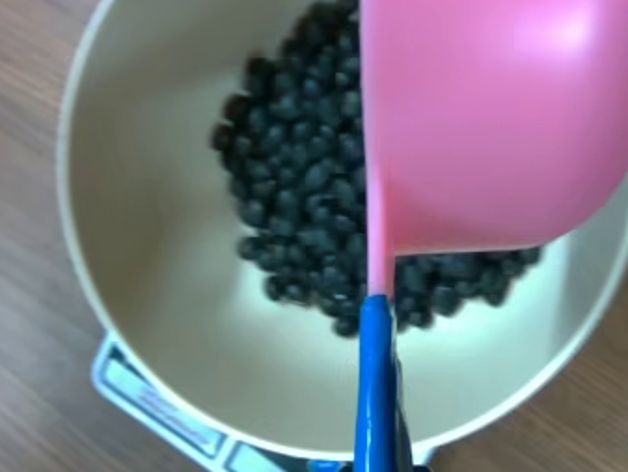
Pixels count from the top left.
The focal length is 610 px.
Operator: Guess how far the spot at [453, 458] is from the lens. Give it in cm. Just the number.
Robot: 26.0
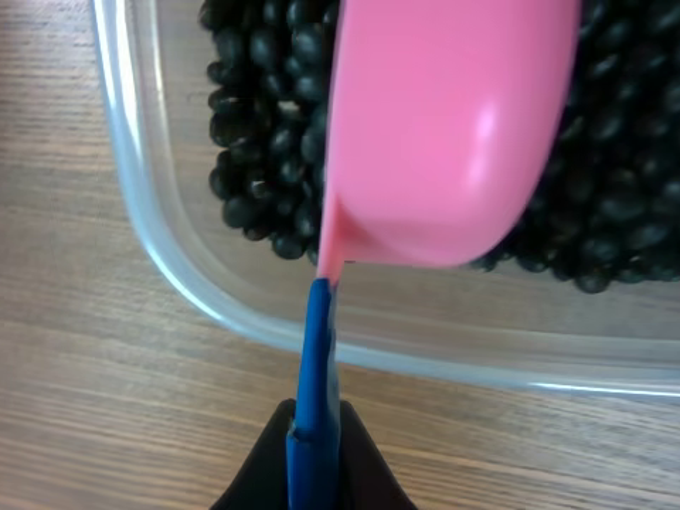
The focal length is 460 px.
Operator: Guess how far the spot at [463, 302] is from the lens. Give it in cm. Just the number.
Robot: 17.9
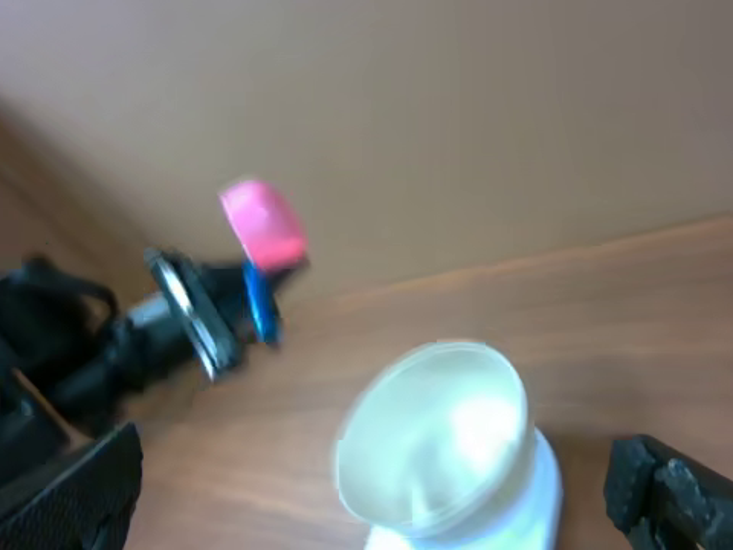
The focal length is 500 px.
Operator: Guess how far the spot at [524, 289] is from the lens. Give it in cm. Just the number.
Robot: 59.9
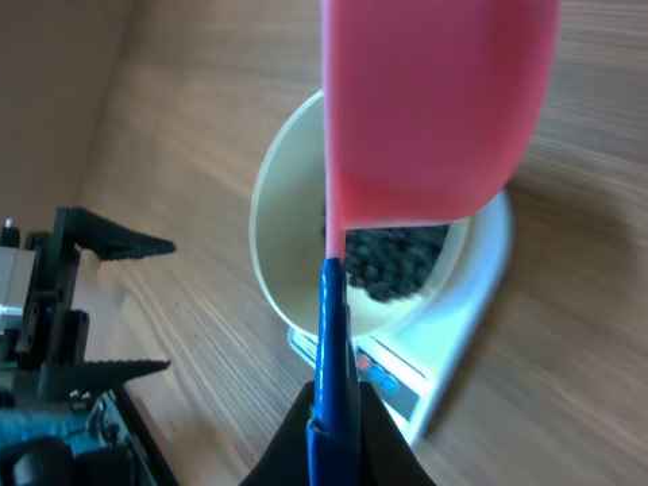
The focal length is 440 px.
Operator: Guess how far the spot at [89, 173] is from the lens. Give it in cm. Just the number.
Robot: 88.4
